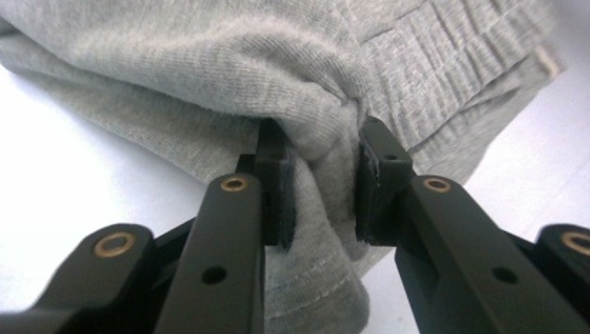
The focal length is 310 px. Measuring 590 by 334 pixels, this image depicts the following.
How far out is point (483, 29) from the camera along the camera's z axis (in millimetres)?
136

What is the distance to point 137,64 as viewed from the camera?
0.281ft

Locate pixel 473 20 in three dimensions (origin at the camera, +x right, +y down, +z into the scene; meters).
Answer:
(0.080, -0.066, 0.138)

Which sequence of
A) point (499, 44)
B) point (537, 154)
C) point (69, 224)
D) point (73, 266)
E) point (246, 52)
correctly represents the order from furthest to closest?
point (537, 154), point (499, 44), point (69, 224), point (246, 52), point (73, 266)

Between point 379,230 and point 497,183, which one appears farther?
point 497,183

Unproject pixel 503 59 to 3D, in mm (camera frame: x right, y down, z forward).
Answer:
(91, -47, 134)

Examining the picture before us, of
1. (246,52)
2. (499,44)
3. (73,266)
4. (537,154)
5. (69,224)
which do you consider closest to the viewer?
(73,266)

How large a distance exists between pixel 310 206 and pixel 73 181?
0.310ft

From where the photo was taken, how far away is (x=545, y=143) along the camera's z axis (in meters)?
0.161

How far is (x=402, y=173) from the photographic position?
7.8 centimetres

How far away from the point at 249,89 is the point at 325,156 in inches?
1.11

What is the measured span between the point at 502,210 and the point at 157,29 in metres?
0.164

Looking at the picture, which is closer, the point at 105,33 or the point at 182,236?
the point at 182,236

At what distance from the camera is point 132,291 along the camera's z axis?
5.3 centimetres

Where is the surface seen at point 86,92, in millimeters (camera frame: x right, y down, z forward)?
(-70, -25, 105)

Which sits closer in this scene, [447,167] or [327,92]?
[327,92]

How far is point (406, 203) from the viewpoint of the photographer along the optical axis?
75 mm

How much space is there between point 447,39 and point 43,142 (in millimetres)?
169

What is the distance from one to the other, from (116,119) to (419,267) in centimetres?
10.1

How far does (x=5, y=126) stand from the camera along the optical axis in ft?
0.387

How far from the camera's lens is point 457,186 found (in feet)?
0.244

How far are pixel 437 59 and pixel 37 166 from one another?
0.534 feet

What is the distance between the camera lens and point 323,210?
8.7 centimetres
